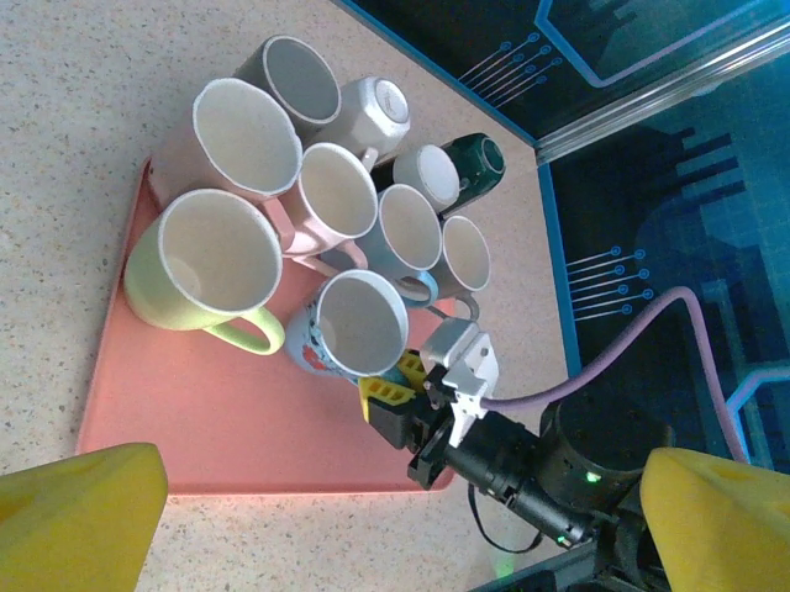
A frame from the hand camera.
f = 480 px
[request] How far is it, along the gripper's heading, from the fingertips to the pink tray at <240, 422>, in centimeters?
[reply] 22.9 cm.
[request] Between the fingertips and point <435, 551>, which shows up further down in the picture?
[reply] Point <435, 551>.
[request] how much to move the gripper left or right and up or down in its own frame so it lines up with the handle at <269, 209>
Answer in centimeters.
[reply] Left: 9.4 cm / down: 2.6 cm.
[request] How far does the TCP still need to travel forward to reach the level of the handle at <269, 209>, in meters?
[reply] 0.259 m.
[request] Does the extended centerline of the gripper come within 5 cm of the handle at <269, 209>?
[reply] Nope.
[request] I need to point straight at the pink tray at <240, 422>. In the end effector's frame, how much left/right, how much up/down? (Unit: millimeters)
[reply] Left: 131 mm / down: 195 mm.
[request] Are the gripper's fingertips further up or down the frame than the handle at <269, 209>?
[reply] Down.
